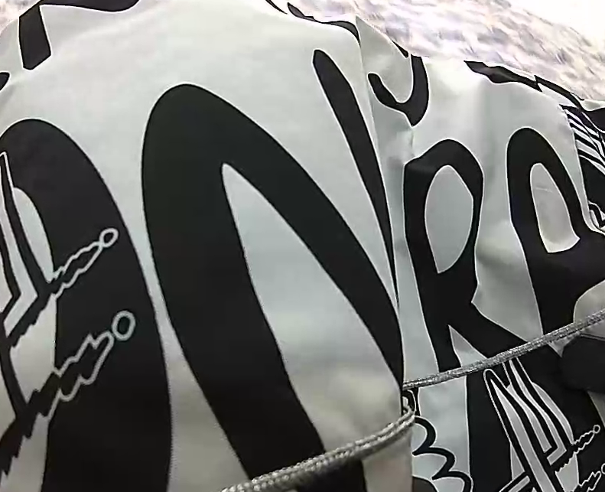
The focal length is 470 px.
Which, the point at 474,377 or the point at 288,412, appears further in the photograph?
the point at 474,377

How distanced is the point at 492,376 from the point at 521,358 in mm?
16

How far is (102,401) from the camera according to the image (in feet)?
0.194

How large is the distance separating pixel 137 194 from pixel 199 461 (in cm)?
4.1

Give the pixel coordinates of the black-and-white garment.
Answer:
(208, 288)

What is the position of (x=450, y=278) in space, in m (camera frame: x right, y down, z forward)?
(0.057, 0.011, 0.174)

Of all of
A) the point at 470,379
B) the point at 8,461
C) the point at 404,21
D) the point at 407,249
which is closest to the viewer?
the point at 8,461

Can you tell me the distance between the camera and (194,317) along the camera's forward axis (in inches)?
2.64

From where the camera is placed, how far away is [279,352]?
68 mm

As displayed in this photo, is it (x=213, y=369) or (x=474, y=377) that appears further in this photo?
(x=474, y=377)

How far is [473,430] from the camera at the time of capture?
142 mm

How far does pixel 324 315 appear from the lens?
0.240 ft

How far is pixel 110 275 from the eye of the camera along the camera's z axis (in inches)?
2.65

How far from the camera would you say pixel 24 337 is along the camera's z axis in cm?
6.4

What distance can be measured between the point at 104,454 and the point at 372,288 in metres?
0.050

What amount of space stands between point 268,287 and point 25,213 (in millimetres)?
45

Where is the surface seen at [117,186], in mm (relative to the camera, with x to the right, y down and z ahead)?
(-29, -10, 71)

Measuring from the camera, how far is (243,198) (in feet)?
0.255
